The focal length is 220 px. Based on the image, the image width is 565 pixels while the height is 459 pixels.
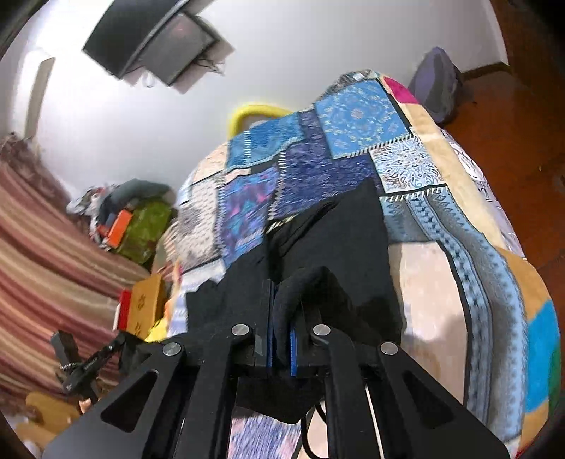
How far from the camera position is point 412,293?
6.53 inches

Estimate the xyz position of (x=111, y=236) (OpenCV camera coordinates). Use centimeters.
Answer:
(-116.9, 1.1, 123.5)

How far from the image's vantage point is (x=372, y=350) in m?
0.07

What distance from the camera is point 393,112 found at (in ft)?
1.31

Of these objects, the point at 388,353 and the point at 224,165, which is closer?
the point at 388,353

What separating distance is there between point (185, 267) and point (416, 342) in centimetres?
61.5

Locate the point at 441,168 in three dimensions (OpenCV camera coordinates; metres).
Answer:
(0.313, -0.125, 0.304)

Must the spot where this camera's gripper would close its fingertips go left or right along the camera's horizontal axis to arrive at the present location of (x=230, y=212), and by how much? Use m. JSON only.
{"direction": "left", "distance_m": 0.111}

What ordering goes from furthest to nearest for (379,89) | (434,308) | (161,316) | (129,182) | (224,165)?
(129,182) → (161,316) → (224,165) → (379,89) → (434,308)

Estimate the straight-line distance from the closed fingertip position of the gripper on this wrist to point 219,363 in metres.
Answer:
0.07

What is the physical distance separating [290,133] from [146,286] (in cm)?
87.9

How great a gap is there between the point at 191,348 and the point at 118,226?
5.263 ft

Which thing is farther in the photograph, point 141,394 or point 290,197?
point 290,197

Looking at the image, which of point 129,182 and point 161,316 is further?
point 129,182

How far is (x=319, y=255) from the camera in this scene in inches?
9.31

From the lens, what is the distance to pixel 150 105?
1034 mm

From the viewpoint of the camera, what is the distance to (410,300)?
6.42 inches

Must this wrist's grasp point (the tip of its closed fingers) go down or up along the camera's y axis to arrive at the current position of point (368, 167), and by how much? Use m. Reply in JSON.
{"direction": "up", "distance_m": 0.173}

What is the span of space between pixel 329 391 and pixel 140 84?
154.4 cm

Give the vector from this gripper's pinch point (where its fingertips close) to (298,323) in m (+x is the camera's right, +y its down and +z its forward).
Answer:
(0.009, 0.000, -0.045)

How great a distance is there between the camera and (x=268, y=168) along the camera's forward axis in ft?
1.71

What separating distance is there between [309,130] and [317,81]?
838 millimetres

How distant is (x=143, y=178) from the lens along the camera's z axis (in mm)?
1489

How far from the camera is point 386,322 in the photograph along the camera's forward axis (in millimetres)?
157

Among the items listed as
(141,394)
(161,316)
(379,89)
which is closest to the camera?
(141,394)

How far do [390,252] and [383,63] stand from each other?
4.361ft

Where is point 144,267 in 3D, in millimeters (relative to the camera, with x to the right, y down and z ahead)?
(-1172, 292, 1678)
